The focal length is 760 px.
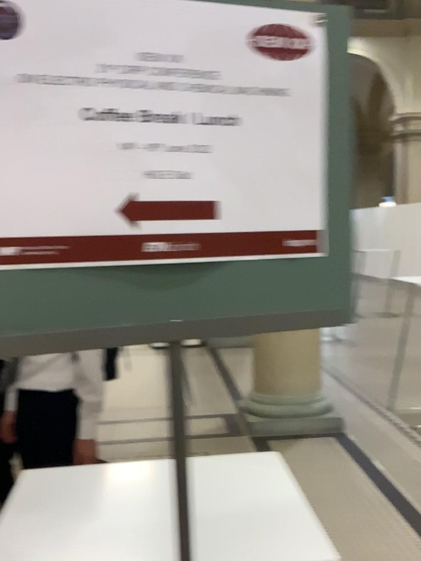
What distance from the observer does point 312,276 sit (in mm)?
953

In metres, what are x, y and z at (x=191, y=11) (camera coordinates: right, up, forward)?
(-0.02, 0.31, 0.91)

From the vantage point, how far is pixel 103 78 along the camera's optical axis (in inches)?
34.0

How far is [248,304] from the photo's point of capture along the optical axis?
94 centimetres

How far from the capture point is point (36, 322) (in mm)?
850

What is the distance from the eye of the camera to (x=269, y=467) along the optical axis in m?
1.68

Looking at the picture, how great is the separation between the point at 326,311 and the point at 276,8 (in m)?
0.38

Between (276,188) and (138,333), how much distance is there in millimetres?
243

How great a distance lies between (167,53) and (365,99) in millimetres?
252

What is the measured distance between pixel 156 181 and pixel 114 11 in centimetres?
19

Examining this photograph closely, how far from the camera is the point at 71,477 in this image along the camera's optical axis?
1.66 m

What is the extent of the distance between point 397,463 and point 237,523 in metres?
3.58

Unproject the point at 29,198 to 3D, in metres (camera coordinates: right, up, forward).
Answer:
(-0.20, 0.09, 0.84)

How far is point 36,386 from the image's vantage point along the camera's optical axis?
2.85 meters

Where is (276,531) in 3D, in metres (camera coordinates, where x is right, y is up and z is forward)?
(0.12, -0.45, 1.35)

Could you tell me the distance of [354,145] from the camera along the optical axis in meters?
0.96

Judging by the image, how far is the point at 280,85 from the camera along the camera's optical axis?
0.92 m

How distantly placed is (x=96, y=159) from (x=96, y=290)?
5.8 inches
